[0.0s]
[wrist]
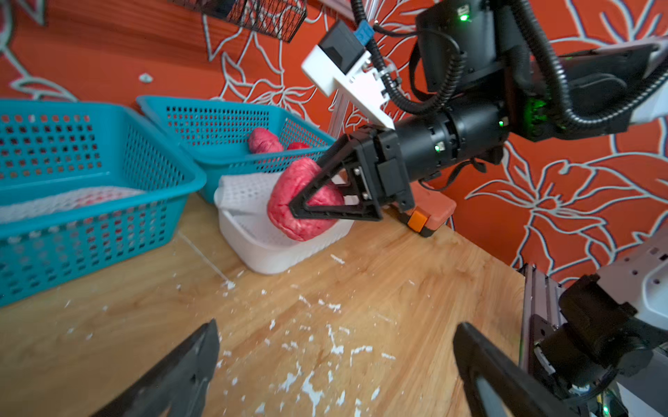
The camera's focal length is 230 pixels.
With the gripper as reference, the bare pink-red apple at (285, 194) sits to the left.
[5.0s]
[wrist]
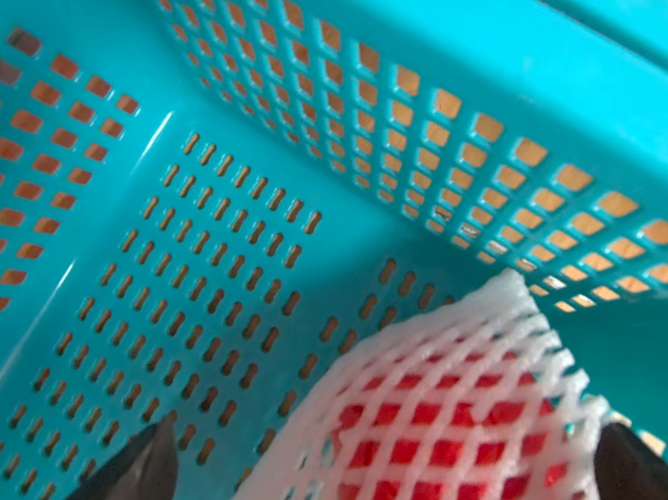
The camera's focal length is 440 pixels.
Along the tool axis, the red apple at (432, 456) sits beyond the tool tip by 1.0 cm.
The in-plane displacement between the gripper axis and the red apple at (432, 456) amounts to 1.1 cm to the right and 1.8 cm down.
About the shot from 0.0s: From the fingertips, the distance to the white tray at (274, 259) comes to 23.2 cm.
